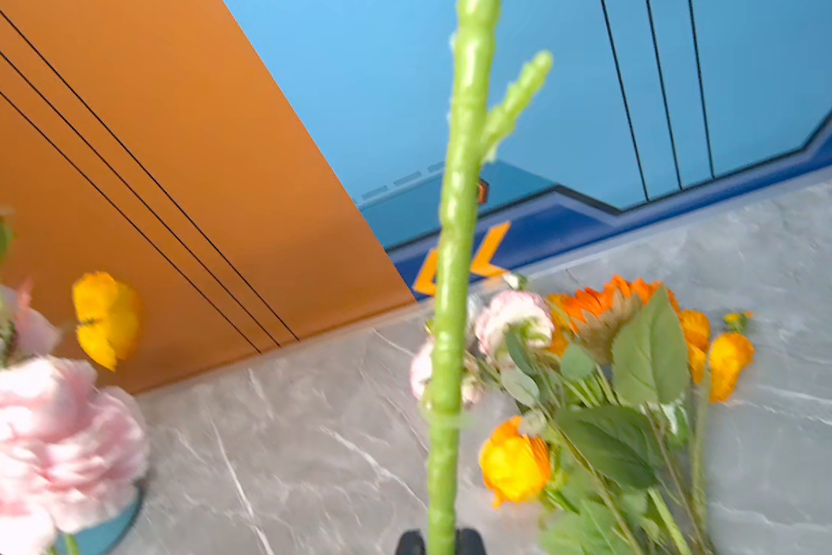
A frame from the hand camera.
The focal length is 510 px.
I'd like to know the width of the ruffled orange bloom at (516, 464). Report lengths in centimeters. Tell me briefly. The ruffled orange bloom at (516, 464): about 5.7 cm.
Can you tell me whether the ruffled orange bloom at (516, 464) or the thick green stem at (681, 546) is closer to the camera? Tell me briefly. The thick green stem is closest.
Measure how far the ruffled orange bloom at (516, 464) and the thick green stem at (681, 546) are from each other. Report lengths in centimeters. Tell me briefly. Just about 13.0 cm.
